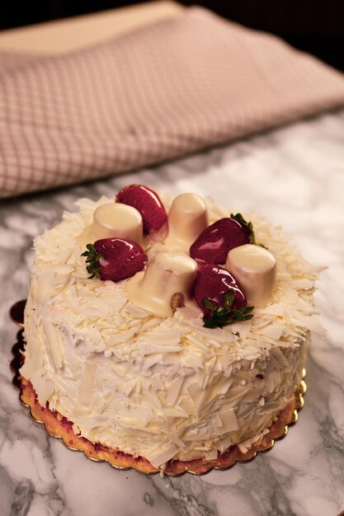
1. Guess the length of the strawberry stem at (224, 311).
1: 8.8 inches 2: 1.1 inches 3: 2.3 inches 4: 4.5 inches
2
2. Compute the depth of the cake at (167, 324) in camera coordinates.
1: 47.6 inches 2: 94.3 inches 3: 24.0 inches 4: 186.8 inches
3
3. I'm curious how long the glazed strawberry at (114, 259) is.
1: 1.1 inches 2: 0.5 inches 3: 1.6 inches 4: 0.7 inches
3
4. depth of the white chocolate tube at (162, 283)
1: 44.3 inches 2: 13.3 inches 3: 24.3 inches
3
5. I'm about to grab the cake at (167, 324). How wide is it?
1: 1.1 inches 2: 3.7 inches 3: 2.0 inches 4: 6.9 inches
4
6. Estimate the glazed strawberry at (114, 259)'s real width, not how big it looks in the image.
1.1 inches
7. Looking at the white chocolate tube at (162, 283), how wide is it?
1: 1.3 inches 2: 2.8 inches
1
